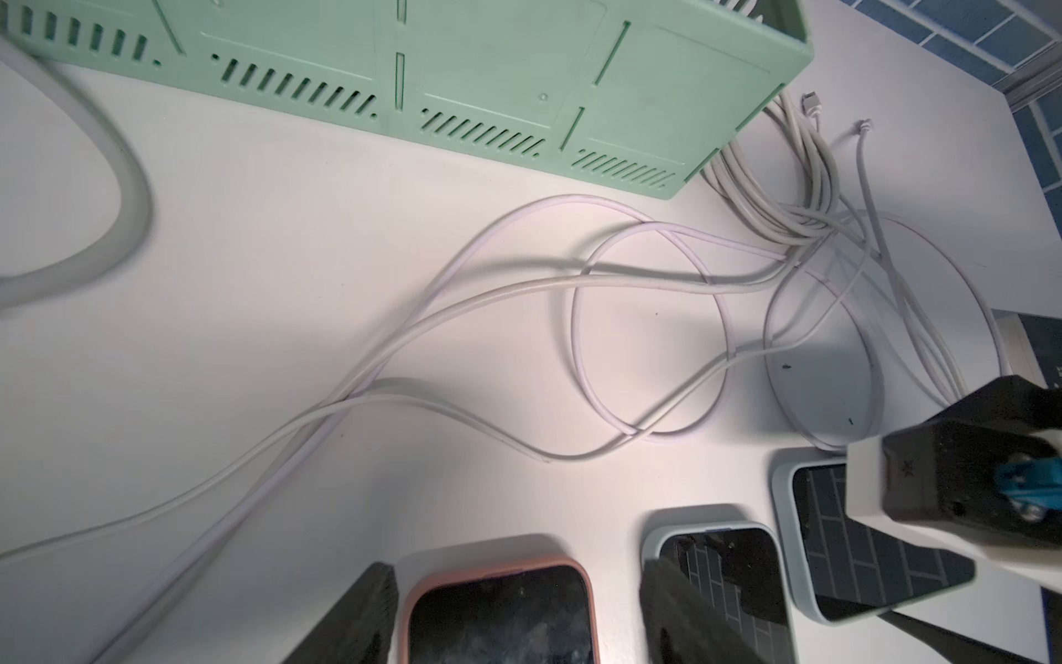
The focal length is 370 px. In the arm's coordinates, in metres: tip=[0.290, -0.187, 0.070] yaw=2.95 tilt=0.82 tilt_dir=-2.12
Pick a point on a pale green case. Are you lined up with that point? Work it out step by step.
Pale green case: pixel (606, 93)
Spot straight below the gripper: (469, 531)
Offset right in the picture: about 0.044 m
Offset up in the picture: about 0.169 m
Picture right, in the arm's axes = (cos(yaw), sin(yaw)) = (cos(2.95), sin(2.95)) = (-0.982, 0.190)
Picture up, in the arm's axes = (-sin(yaw), cos(yaw)) = (-0.190, -0.982)
Move = offset right * picture right + offset up * picture up = 0.044 * (-0.982, 0.190) + 0.169 * (-0.190, -0.982) = (-0.075, -0.158) m
Target = tip + move = (0.290, -0.187) + (-0.075, -0.158) = (0.215, -0.345) m
Distance to move = sqrt((-0.075)^2 + (-0.158)^2) = 0.175 m
Lined up (within 0.02 m)? 0.175 >= 0.02, so no
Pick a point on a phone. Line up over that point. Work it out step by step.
Phone: pixel (514, 614)
Spot straight below the gripper: (469, 531)
Offset right in the picture: about 0.016 m
Offset up in the picture: about -0.026 m
Picture right, in the arm's axes = (cos(yaw), sin(yaw)) = (cos(2.95), sin(2.95)) = (-0.982, 0.190)
Picture up, in the arm's axes = (-sin(yaw), cos(yaw)) = (-0.190, -0.982)
Move = offset right * picture right + offset up * picture up = 0.016 * (-0.982, 0.190) + (-0.026) * (-0.190, -0.982) = (-0.011, 0.029) m
Target = tip + move = (0.290, -0.187) + (-0.011, 0.029) = (0.279, -0.158) m
Distance to move = sqrt((-0.011)^2 + 0.029^2) = 0.031 m
Lined up before the move (within 0.02 m)? 0.031 >= 0.02, so no
